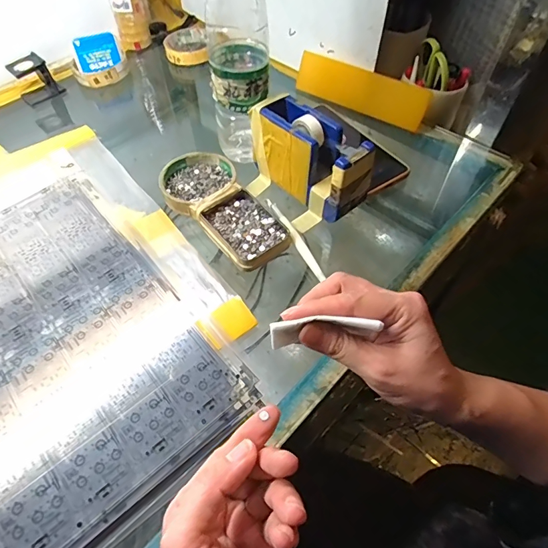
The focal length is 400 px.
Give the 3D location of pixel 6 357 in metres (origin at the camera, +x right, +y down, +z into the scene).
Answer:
(-0.219, 0.068, 0.322)

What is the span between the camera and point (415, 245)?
62.4 centimetres

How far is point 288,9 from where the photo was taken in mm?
563

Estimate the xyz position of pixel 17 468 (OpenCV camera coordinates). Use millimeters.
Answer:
(-179, 135, 276)

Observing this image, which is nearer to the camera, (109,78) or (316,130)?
(316,130)

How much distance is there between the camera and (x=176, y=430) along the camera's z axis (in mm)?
295

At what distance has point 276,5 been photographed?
0.575m

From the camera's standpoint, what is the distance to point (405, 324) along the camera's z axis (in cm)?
25.1

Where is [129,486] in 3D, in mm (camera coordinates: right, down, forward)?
(-100, 146, 275)

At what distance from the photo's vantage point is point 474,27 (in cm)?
51.3

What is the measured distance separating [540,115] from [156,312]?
584 millimetres

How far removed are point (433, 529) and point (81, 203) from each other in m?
0.516

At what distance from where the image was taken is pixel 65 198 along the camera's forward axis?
0.432 m

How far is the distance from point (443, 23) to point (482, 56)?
0.269ft

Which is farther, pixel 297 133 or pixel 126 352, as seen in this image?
pixel 297 133

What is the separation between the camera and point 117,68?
596mm

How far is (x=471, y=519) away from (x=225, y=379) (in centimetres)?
34.0

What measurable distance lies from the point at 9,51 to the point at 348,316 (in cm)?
67.6

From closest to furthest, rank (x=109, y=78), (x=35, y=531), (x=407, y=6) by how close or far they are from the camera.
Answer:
(x=35, y=531)
(x=407, y=6)
(x=109, y=78)

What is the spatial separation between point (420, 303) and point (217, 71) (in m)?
0.304

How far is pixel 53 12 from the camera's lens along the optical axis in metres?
0.601

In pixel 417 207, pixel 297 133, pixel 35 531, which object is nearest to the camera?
pixel 35 531

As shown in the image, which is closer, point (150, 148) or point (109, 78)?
point (109, 78)
